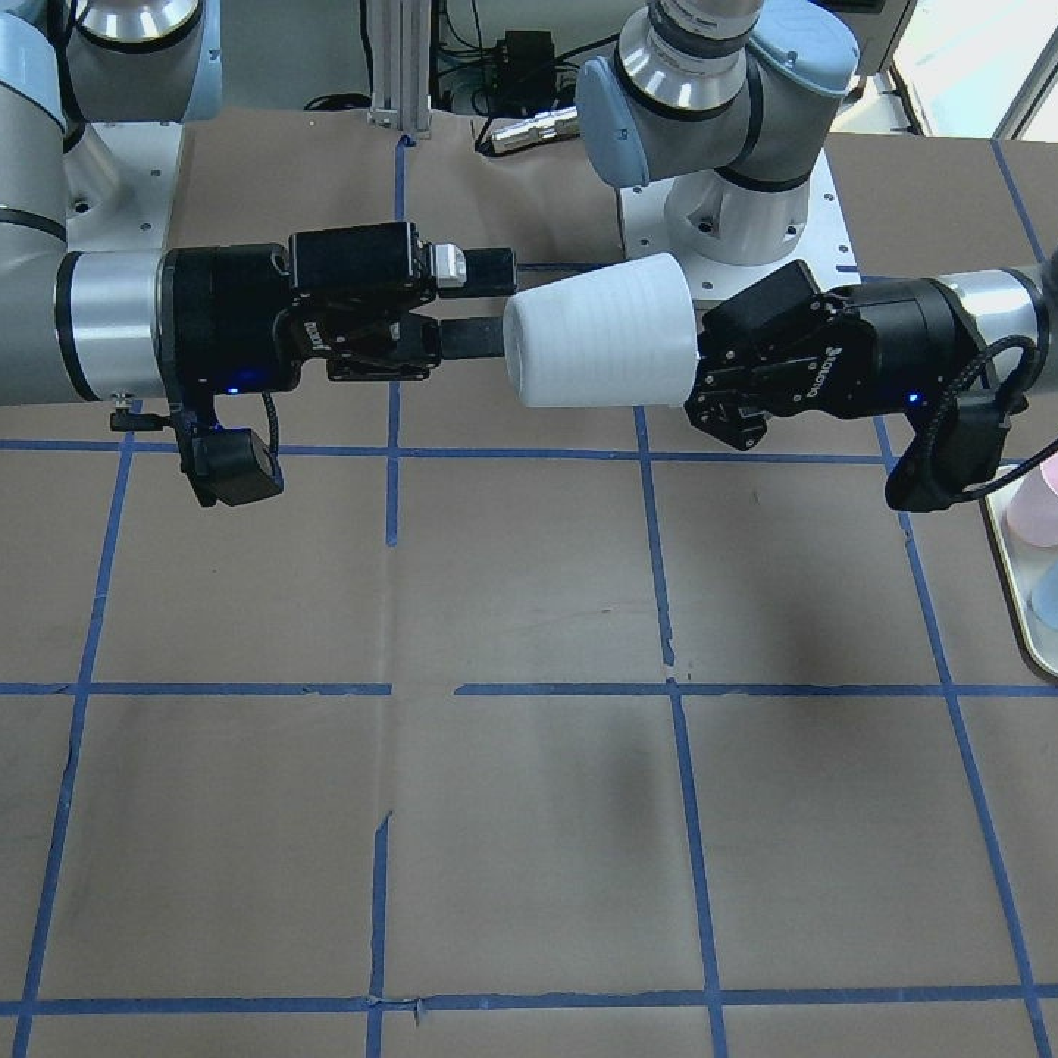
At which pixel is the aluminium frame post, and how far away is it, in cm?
(398, 30), 109.0 cm
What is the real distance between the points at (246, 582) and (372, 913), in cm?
30.2
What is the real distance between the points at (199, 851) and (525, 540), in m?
0.381
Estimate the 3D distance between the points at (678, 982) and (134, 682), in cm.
48.6
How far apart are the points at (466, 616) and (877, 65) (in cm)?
190.4
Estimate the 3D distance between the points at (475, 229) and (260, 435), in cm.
34.4
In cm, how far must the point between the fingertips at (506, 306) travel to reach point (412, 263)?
8.4
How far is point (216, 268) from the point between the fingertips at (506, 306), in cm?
14.7
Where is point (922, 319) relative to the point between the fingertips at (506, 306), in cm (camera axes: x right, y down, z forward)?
22.3, 0.4, 1.4
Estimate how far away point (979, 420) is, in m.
0.506
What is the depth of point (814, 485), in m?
0.980
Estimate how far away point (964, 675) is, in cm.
88.3
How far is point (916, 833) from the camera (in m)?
0.815
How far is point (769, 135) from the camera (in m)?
0.954
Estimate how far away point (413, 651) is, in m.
0.872
